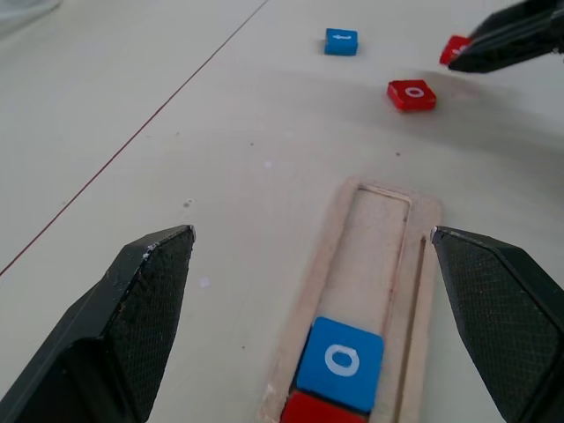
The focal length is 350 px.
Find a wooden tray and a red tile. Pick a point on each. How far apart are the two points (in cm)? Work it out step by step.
Wooden tray: pixel (371, 278), depth ~ 17.6 cm
Red tile: pixel (411, 96), depth ~ 26.8 cm
Gap across the image ~ 13.6 cm
Depth gap = 26.8 - 17.6 = 9.2 cm
Distance = sqrt(gap across the image**2 + depth gap**2) = sqrt(13.6**2 + 9.2**2) = 16.4 cm
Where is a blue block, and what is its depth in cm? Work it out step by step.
Location: (339, 367)
Edges: (305, 351), (378, 376)
Size in the image = sqrt((378 - 305)**2 + (376 - 351)**2) = 77 px
Actual size ~ 3.1 cm
Depth = focal length * actual size / size in the image = 350 * 3.1 / 77 = 14.1 cm
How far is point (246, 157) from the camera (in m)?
0.23
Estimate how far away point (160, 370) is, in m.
0.08
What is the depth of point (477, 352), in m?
0.08
